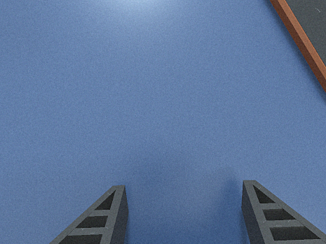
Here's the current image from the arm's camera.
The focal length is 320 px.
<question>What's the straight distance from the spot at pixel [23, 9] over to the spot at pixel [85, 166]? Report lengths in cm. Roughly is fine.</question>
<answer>That's roughly 7 cm.</answer>
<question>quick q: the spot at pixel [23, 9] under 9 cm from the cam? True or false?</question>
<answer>false</answer>
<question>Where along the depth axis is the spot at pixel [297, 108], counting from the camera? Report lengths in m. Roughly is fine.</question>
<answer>Depth: 0.13 m.</answer>
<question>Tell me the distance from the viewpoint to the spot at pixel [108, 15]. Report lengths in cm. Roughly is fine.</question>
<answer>It's roughly 14 cm from the lens.</answer>
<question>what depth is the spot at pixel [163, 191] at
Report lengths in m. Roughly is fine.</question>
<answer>About 0.13 m.</answer>
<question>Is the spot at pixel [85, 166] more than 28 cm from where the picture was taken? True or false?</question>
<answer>false</answer>
